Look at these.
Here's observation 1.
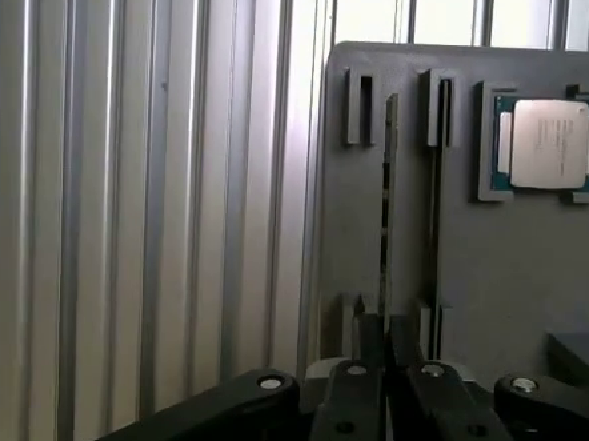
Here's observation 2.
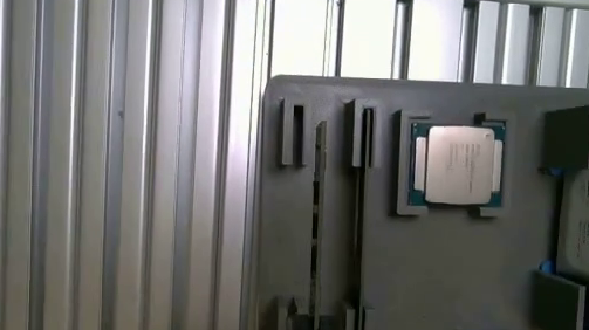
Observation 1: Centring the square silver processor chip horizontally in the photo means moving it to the left.
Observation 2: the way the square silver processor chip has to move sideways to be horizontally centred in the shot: left.
